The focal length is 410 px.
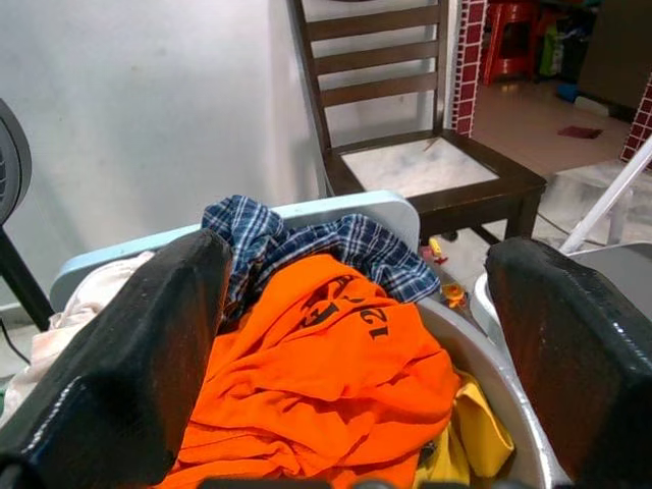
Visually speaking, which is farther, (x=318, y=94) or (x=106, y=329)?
(x=318, y=94)

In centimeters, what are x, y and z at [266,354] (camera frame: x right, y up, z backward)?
(-3.7, -7.0, -24.9)

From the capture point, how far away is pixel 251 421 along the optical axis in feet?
0.715

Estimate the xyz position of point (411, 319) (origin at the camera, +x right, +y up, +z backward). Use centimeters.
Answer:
(6.4, -6.3, -31.7)

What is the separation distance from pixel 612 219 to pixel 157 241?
724mm

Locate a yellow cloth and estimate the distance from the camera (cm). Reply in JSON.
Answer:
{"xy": [479, 439], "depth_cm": 31.4}

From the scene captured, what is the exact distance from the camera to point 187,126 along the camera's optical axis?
3.424 feet

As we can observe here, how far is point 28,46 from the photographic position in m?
0.883

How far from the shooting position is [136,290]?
69 mm

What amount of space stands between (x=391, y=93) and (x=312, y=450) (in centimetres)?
97.8

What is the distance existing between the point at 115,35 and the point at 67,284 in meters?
0.753

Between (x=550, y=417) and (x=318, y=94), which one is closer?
(x=550, y=417)

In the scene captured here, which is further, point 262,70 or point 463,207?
point 262,70

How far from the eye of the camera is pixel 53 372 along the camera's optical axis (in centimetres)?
5.8

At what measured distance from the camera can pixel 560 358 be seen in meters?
0.073

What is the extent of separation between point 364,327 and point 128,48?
94.3cm

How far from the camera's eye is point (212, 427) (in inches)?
8.53

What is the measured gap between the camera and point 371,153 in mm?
1021
